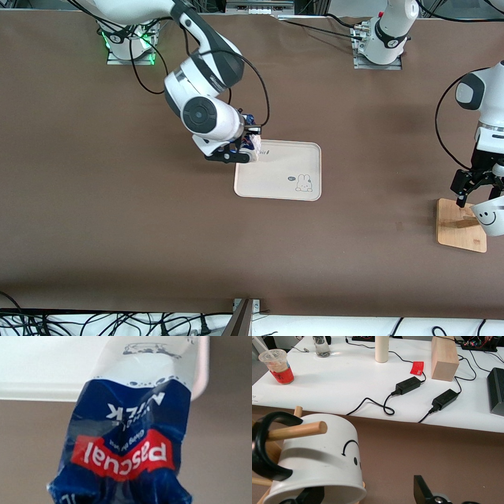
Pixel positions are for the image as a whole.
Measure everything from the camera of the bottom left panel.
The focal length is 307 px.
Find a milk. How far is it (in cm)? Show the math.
Position in the image: (127, 445)
Edges: (63, 447), (180, 452)
Size in the image = √((180 - 63)² + (452 - 447)²) = 117 px
Real size ≈ 4.9 cm
Distance = focal length · real size / size in the image = 307 · 4.9 / 117 = 12.9 cm
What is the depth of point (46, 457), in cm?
42.6
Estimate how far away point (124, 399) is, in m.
0.158
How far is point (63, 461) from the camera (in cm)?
12.3
